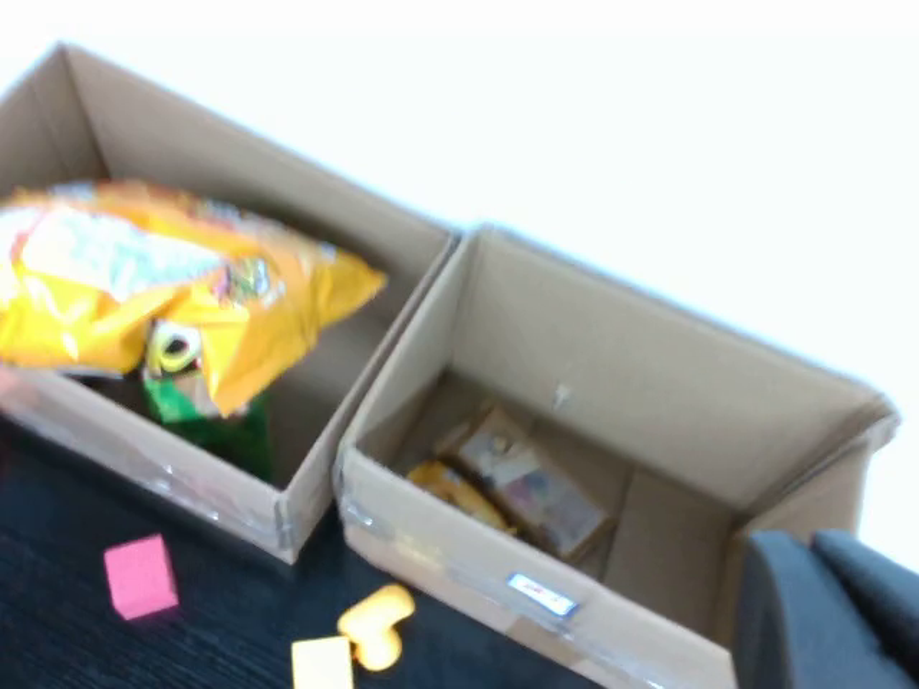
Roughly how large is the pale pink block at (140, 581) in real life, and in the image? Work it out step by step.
True size ≈ 5.1 cm
Edges: (131, 541), (149, 614)
Apparent size = sqrt((149 - 131)^2 + (614 - 541)^2) = 75 px
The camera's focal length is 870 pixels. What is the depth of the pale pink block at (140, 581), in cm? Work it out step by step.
Distance = focal length * true size / apparent size = 870 * 5.1 / 75 = 59.2 cm
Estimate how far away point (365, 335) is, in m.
0.717
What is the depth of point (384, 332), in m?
0.719
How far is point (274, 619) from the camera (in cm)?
60.7
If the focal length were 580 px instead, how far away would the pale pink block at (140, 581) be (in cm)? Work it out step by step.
Distance = focal length * true size / apparent size = 580 * 5.1 / 75 = 39.4 cm
